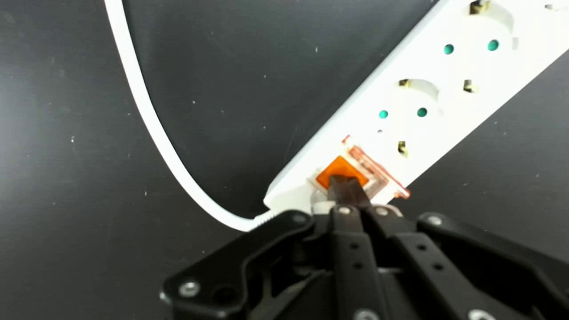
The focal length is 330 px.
Check if the point at (201,137) is closer to camera than the point at (432,147).
=> No.
Of the orange switch at pixel (340,169) and the point at (50,27), which has the smaller depth? Reply in plain English.
=> The orange switch at pixel (340,169).
Quick check: how far is the point at (432,147) from the orange switch at pixel (340,169) in inches? Reply in plain English.
=> Around 1.8 inches, point to point.
Which is at less depth: the point at (202,58) or the point at (49,113)? Reply in plain English.
=> Closer: the point at (202,58)
Has the point at (197,56) got more than 5 inches of space between it and the camera?
=> Yes.
Let me check the distance from the point at (201,137) to the point at (547,231). (in inches) Reply in plain English.
=> Estimated: 8.8 inches.
Compute the depth of the point at (547,231) in camera coordinates. (in inches) Reply in plain English.
=> I'd say 7.8 inches.
